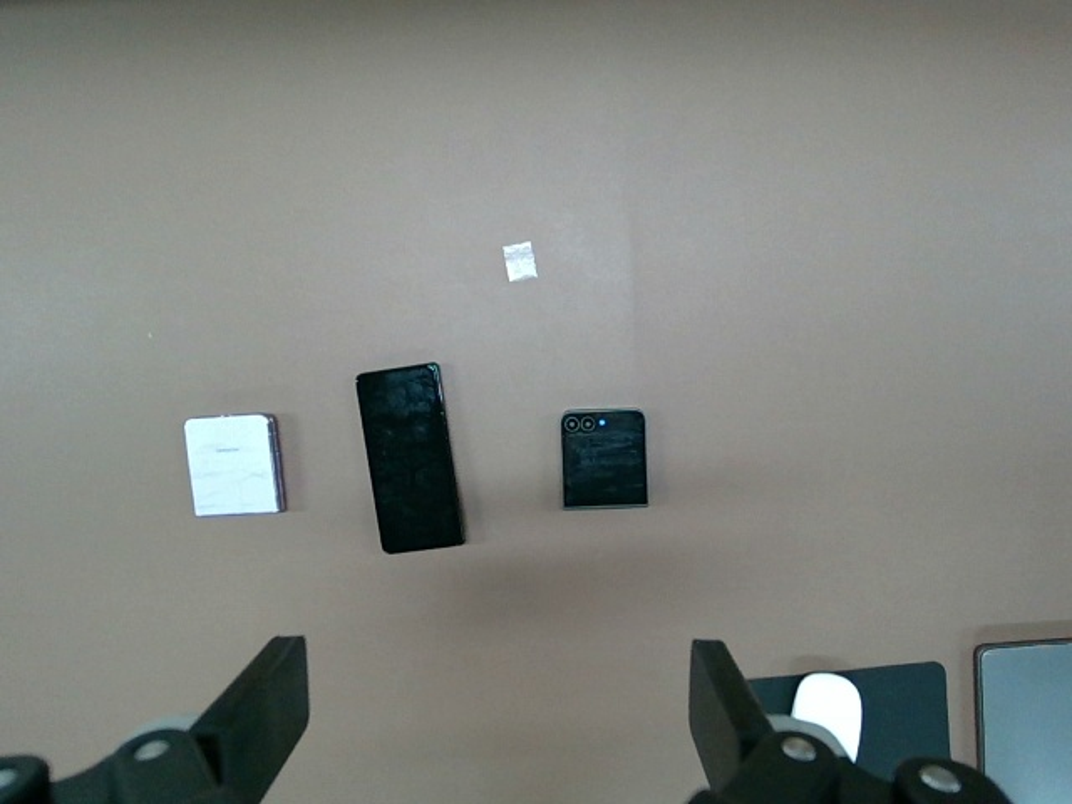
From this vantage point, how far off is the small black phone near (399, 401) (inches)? about 21.5 inches
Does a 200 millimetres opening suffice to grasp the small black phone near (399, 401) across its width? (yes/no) yes
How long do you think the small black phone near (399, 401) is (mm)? about 155 millimetres
